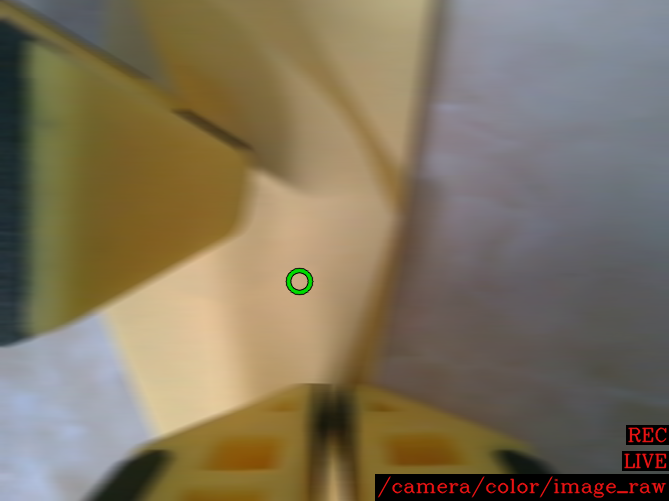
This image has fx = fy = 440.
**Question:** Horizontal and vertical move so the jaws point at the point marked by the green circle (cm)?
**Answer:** 0.8 cm to the left / 2.2 cm up

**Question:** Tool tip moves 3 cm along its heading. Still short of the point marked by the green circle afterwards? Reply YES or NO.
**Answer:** NO

